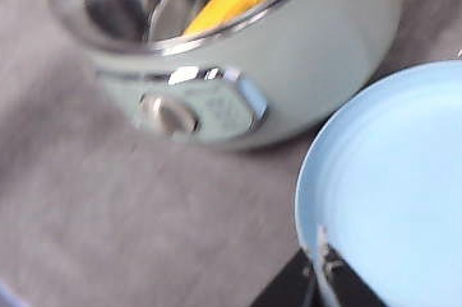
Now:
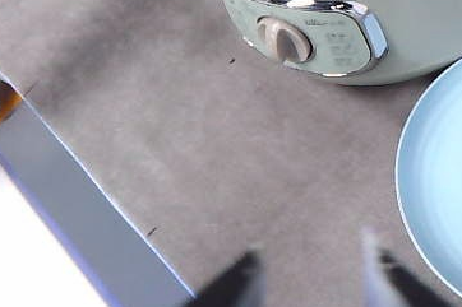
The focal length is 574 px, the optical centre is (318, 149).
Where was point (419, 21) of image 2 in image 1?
[290, 76]
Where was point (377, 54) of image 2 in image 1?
[259, 113]
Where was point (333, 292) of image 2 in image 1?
out of view
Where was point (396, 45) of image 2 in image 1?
[275, 102]
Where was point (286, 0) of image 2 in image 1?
[166, 78]
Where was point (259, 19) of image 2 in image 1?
[141, 98]
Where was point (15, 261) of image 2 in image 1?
out of view
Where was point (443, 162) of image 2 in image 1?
[341, 204]
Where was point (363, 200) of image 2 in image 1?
[272, 255]
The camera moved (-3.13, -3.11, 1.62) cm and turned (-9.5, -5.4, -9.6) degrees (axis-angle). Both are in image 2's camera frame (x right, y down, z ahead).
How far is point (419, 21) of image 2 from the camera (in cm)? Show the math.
In image 1: (290, 76)
Lens distortion: small
Without the rotation = (290, 76) rotated by (9.5, 5.4, 9.6) degrees = (365, -23)
Parallax in x = 365 - 419 = -54 px
Pixels from centre = 365 - 318 = 47 px
Depth = (focal length * move right - pixels from centre * move ahead) / parallax = (574 * (-3.13) - 47 * 1.62) / (-54) = (-1796.62 - 76.14) / (-54) = -1872.76 / (-54) = 34.7 cm
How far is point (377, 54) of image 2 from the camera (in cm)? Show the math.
In image 1: (259, 113)
Lens distortion: small
Without the rotation = (259, 113) rotated by (9.5, 5.4, 9.6) degrees = (327, 11)
Parallax in x = 327 - 377 = -50 px
Pixels from centre = 327 - 318 = 9 px
Depth = (focal length * move right - pixels from centre * move ahead) / parallax = (574 * (-3.13) - 9 * 1.62) / (-50) = (-1796.62 - 14.58) / (-50) = -1811.2 / (-50) = 36.2 cm
